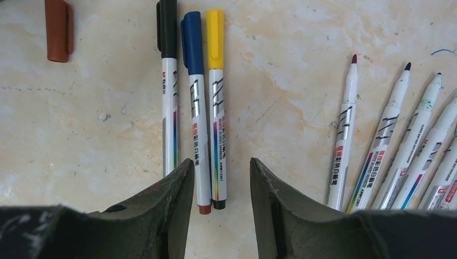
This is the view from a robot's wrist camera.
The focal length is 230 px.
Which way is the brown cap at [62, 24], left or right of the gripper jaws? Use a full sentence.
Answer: Compared with the jaws, the brown cap at [62, 24] is off to the left.
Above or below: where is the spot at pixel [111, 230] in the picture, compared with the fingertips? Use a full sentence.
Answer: In the picture, the spot at pixel [111, 230] is below the fingertips.
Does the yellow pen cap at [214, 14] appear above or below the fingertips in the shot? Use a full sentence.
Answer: The yellow pen cap at [214, 14] appears above the fingertips in the shot.
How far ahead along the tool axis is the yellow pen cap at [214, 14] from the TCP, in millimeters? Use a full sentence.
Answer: Looking down the gripper's axis, the fingertips are behind the yellow pen cap at [214, 14] by 79 mm.
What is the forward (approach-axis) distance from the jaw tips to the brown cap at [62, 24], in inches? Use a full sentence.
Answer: Projected onto the approach axis, the distance from the fingertips to the brown cap at [62, 24] comes to 2.8 in.
